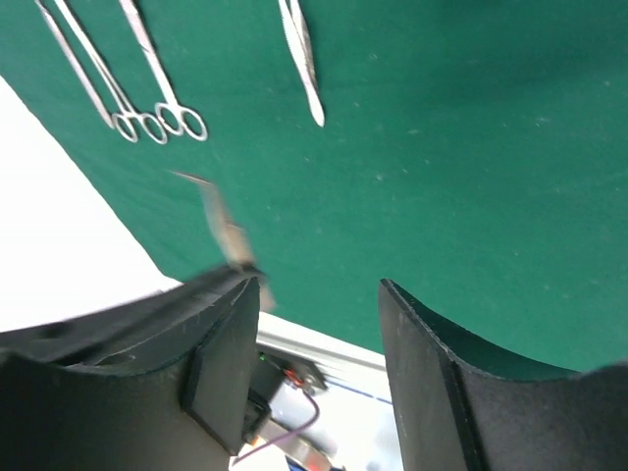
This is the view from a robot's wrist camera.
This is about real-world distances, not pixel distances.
Query: distance from the point at 403,339 to the point at 568,107?
Result: Best guess: 12.8 centimetres.
Query: the depth at the point at 60,202?
Result: The depth is 63.7 centimetres.
Query: Work out how far the point at 568,107 is from the camera's viewpoint.
Result: Depth: 16.1 centimetres.
Query: Depth estimate for the point at 511,111, please.
Result: I'd say 17.4 centimetres.
Query: What's the distance to the point at 604,146 from the camera position?
Result: Depth: 16.4 centimetres.
Query: Please identify which of the point at 403,339 and the point at 443,78 is nearest the camera.
Result: It's the point at 403,339.
Query: So how far away from us is the point at 585,22 in this picture?
Result: Around 13.8 centimetres.
